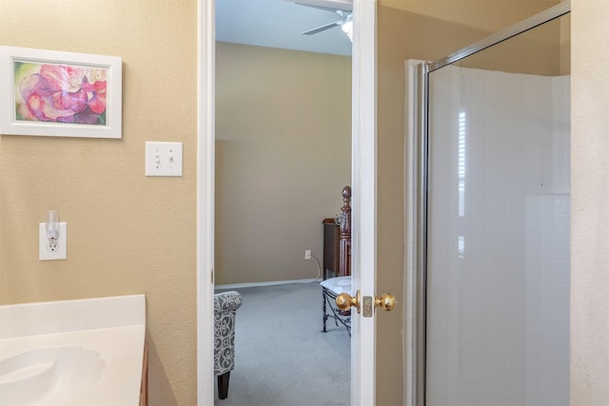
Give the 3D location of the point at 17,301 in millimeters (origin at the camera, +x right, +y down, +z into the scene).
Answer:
(-887, 306, 1185)

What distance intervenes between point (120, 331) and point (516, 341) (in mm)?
1743

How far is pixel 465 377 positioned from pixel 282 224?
9.93ft

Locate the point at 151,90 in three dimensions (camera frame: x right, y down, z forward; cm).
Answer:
(-52, -38, 130)

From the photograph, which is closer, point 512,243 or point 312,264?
point 512,243

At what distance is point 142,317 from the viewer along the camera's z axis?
129 cm

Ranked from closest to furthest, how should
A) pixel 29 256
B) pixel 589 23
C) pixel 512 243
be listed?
1. pixel 589 23
2. pixel 29 256
3. pixel 512 243

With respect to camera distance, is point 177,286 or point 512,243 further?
point 512,243

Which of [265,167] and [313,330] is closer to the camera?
[313,330]

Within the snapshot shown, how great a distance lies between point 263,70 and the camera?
441 centimetres

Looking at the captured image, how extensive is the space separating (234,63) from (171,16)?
3.13m

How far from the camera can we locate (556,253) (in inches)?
73.3

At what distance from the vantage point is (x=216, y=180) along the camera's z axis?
4262 millimetres

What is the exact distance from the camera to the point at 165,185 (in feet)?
4.32

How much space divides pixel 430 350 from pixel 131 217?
1.33 meters

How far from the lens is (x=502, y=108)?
1832 millimetres

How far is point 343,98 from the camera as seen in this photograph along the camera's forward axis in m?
4.76

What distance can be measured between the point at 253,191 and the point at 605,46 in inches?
148

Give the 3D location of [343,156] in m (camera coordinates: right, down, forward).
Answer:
(0.48, -0.58, 4.78)

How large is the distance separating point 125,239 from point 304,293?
121 inches

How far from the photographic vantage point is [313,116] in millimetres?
4664

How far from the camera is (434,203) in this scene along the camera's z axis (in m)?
1.69

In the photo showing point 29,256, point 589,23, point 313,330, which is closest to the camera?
point 589,23
